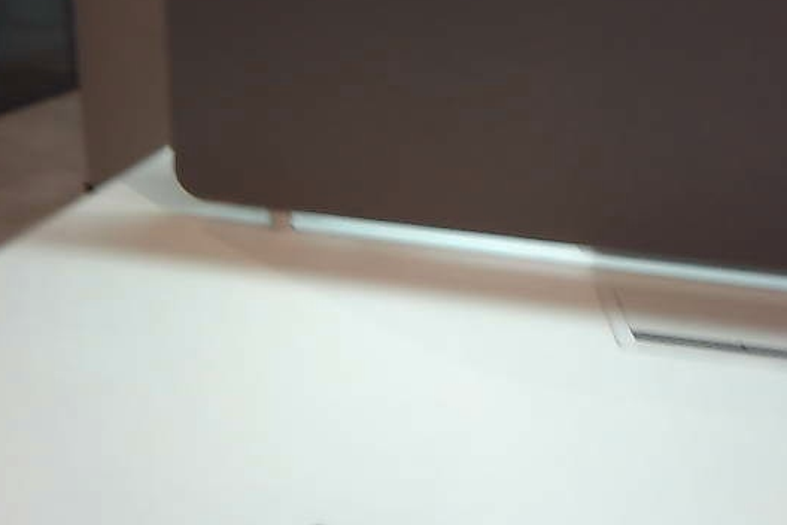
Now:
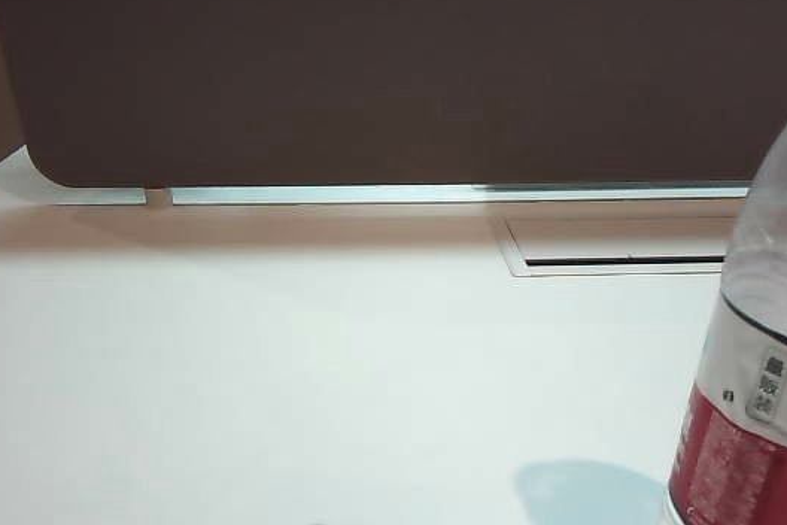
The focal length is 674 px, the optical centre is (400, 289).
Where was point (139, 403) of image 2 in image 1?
[253, 416]
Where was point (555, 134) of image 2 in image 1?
[676, 211]
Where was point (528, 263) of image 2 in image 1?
[635, 335]
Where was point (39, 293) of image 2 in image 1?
[168, 295]
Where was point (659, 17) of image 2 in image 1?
out of view
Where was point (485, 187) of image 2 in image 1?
[593, 252]
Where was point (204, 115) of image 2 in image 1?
[337, 150]
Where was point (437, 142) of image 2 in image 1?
[555, 203]
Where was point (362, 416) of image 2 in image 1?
[463, 465]
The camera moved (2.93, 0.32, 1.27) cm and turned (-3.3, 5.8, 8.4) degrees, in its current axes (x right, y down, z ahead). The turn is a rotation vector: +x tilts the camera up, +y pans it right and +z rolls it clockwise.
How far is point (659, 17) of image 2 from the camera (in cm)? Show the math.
Match in image 1: out of view, so can't triangulate
Estimated depth ≈ 55.0 cm
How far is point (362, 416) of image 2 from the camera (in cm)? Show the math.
Match in image 1: (463, 465)
Lens distortion: small
Corrected for the turn = (463, 465) rotated by (3.3, -5.8, -8.4) degrees = (416, 417)
Disparity in x = 416 - 362 = 54 px
Pixels from centre = 416 - 400 = 16 px
Depth = (focal length * move right - pixels from centre * move ahead) / disparity = (674 * 2.93 - 16 * 1.27) / 54 = (1974.82 - 20.32) / 54 = 1954.5 / 54 = 36.2 cm
